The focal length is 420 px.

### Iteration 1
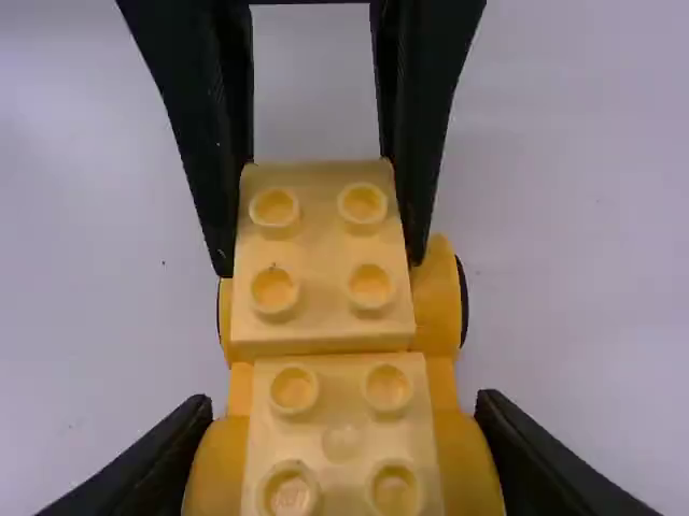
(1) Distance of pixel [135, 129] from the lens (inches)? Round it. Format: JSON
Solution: {"value_in": 7}
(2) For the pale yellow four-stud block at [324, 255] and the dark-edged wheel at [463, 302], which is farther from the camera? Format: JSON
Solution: {"value": "dark-edged wheel"}
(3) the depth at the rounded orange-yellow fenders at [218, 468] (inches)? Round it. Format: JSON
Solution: {"value_in": 3}

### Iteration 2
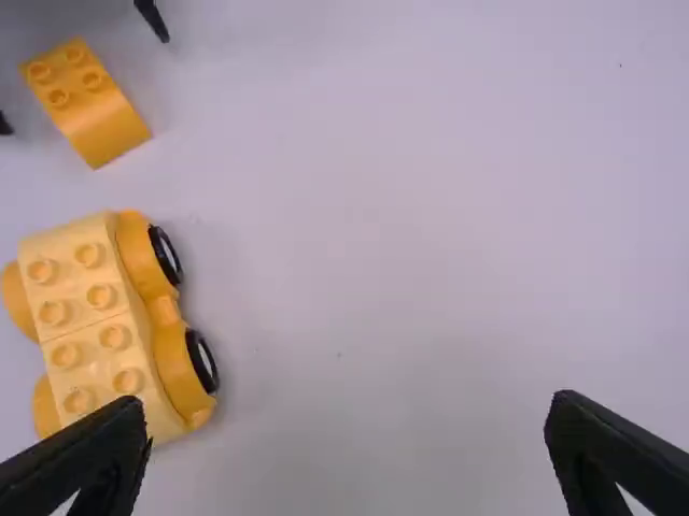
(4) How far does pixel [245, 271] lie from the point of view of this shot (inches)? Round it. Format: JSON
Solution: {"value_in": 8}
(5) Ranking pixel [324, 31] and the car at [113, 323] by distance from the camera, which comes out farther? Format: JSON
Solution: {"value": "pixel [324, 31]"}
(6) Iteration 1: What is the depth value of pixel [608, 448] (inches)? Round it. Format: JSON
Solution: {"value_in": 4}
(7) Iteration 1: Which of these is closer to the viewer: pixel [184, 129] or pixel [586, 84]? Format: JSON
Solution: {"value": "pixel [184, 129]"}
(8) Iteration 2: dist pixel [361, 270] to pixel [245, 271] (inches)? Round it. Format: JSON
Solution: {"value_in": 2}
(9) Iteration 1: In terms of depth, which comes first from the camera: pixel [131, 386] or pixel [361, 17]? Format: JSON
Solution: {"value": "pixel [131, 386]"}
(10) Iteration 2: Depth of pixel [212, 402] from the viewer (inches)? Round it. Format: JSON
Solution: {"value_in": 6}
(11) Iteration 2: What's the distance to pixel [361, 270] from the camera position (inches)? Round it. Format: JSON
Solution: {"value_in": 8}
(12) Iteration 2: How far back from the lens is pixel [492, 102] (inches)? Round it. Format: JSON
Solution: {"value_in": 9}
